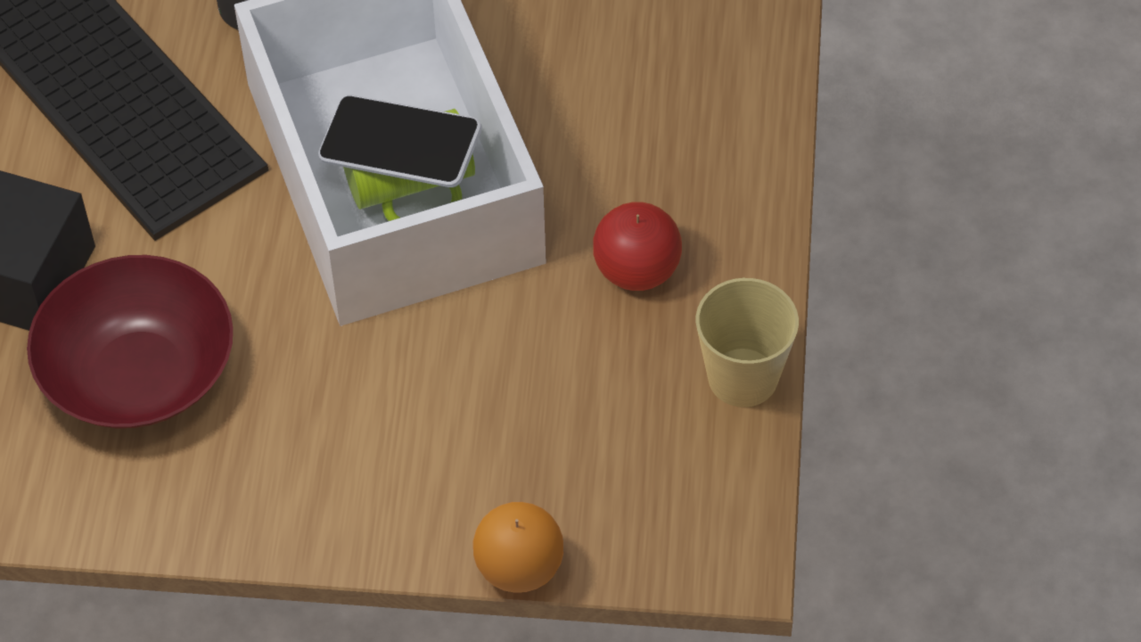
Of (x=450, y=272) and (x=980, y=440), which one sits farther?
(x=980, y=440)

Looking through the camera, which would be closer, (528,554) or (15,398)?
(528,554)

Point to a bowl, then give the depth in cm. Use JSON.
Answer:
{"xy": [130, 341], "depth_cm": 252.8}

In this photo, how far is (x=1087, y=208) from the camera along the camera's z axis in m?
3.626

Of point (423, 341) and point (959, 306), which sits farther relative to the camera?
point (959, 306)

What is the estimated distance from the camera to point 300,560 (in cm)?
240.5

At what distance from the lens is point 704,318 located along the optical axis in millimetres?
2449

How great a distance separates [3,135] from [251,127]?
23.9 centimetres

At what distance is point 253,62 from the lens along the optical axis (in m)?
2.584

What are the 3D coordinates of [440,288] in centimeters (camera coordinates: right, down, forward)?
(-11.9, -3.0, 254.7)

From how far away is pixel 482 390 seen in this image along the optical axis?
2.499m

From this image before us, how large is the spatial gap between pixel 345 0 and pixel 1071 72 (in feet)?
4.699

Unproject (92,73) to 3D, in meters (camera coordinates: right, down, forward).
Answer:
(-0.462, -0.239, 2.685)

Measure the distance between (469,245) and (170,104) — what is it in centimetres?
35.8

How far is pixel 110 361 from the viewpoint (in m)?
2.516

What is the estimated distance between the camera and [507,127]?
8.243 feet

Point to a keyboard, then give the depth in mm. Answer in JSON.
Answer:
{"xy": [125, 109], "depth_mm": 2660}

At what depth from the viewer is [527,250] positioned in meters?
2.546

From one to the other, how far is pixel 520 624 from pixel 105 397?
0.927 metres
